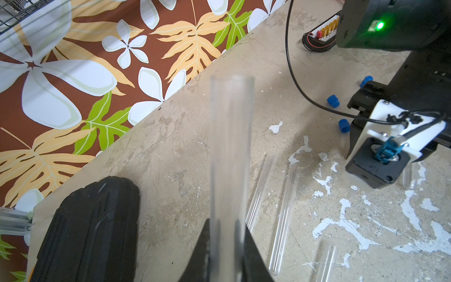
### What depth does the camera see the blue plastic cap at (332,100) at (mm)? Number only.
308

